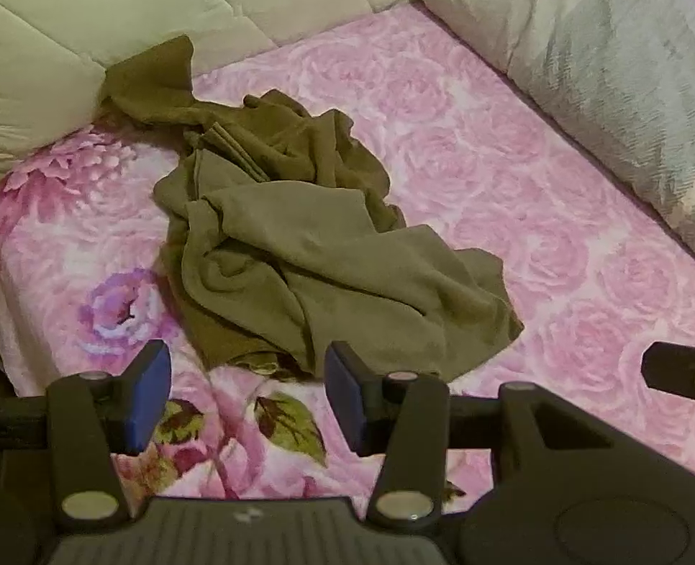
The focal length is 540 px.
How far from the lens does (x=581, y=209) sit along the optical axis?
2.207ft

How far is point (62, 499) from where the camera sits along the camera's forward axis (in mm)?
59

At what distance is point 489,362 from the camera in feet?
1.736

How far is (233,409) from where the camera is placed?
0.455 meters

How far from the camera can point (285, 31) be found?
720 mm

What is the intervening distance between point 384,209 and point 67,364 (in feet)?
1.165

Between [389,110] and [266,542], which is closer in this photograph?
[266,542]

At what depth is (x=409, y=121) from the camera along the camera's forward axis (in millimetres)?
702

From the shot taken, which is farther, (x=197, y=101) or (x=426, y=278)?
(x=197, y=101)

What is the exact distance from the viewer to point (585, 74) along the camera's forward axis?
2.276 ft

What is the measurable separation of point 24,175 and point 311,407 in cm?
43.4

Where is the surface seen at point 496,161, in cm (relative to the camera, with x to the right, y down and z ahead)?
(20.4, -15.7, 69.3)

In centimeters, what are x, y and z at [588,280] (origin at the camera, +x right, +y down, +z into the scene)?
(29.7, 0.4, 61.2)

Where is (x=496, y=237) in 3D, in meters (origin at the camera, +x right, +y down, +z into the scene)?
(0.178, -0.050, 0.623)

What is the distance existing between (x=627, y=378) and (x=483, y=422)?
547mm

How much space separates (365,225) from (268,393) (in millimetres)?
183

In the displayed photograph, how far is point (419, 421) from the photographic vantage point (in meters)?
0.090

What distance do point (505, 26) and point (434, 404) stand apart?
31.73 inches

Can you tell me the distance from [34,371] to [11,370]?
0.094 meters

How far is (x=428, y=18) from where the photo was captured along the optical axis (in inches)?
33.35

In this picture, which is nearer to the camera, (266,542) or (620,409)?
(266,542)

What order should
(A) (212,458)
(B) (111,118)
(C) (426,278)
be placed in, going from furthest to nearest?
(B) (111,118)
(C) (426,278)
(A) (212,458)

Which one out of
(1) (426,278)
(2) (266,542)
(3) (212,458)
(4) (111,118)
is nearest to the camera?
(2) (266,542)
